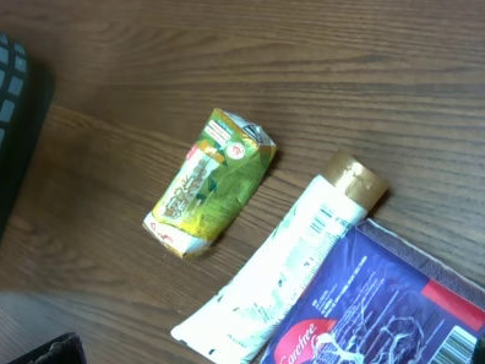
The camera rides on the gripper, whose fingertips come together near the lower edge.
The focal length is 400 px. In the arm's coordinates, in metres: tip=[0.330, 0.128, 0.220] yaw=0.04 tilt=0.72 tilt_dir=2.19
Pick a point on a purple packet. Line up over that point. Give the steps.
Purple packet: pixel (383, 326)
Where the gripper would land: (394, 305)
Gap right in the image ≈ -0.008 m
Gap up in the image ≈ -0.013 m
Image right, in the arm's axes = (cos(yaw), sin(yaw)) = (cos(0.04), sin(0.04)) = (0.999, 0.040)
Image up, in the arm's axes = (-sin(yaw), cos(yaw)) = (-0.040, 0.999)
Move = gap right × image right + gap up × image up = -0.008 × (0.999, 0.040) + (-0.013) × (-0.040, 0.999) = (-0.007, -0.013) m
Goal = tip + move = (0.330, 0.128) + (-0.007, -0.013) = (0.323, 0.115) m
Distance to move = √((-0.007)² + (-0.013)²) = 0.015 m
Lined up before moving (within 0.02 m)? 0.015 < 0.02, so yes
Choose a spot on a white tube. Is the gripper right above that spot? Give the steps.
White tube: pixel (225, 332)
Where the gripper would land: (394, 305)
Gap right in the image ≈ -0.135 m
Gap up in the image ≈ -0.029 m
Image right, in the arm's axes = (cos(yaw), sin(yaw)) = (cos(0.04), sin(0.04)) = (0.999, 0.040)
Image up, in the arm's axes = (-sin(yaw), cos(yaw)) = (-0.040, 0.999)
Move = gap right × image right + gap up × image up = -0.135 × (0.999, 0.040) + (-0.029) × (-0.040, 0.999) = (-0.134, -0.034) m
Goal = tip + move = (0.330, 0.128) + (-0.134, -0.034) = (0.196, 0.094) m
Distance to move = √((-0.134)² + (-0.034)²) = 0.138 m
Lined up (within 0.02 m)? 0.138 ≥ 0.02, so no
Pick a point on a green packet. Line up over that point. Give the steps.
Green packet: pixel (218, 179)
Where the gripper would land: (394, 305)
Gap right in the image ≈ -0.151 m
Gap up in the image ≈ 0.100 m
Image right, in the arm's axes = (cos(yaw), sin(yaw)) = (cos(0.04), sin(0.04)) = (0.999, 0.040)
Image up, in the arm's axes = (-sin(yaw), cos(yaw)) = (-0.040, 0.999)
Move = gap right × image right + gap up × image up = -0.151 × (0.999, 0.040) + 0.100 × (-0.040, 0.999) = (-0.155, 0.094) m
Goal = tip + move = (0.330, 0.128) + (-0.155, 0.094) = (0.175, 0.222) m
Distance to move = √((-0.155)² + 0.094²) = 0.181 m
Lined up before moving (within 0.02 m)? 0.181 ≥ 0.02, so no
